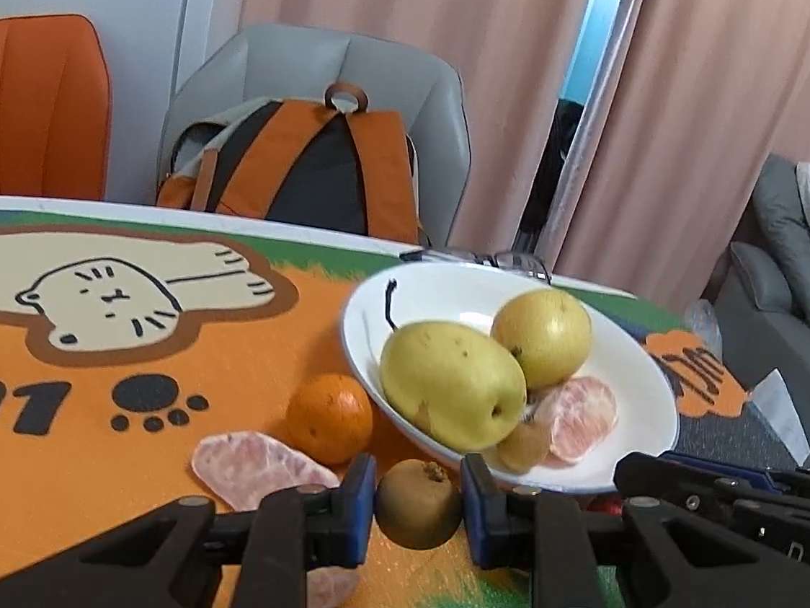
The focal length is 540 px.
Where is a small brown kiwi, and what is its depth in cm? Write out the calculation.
Pixel: (419, 504)
Edges: (392, 467), (440, 544)
Span in pixels = √((440 - 392)² + (544 - 467)²) = 91 px
Actual span ≈ 2.3 cm
Depth = focal length · actual span / span in pixels = 540 · 2.3 / 91 = 13.6 cm
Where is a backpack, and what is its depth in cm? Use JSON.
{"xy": [299, 162], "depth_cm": 66.4}
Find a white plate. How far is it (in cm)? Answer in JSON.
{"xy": [431, 289], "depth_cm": 35.9}
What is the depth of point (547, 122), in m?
1.487
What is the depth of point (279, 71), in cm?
74.2
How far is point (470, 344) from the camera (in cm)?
24.5
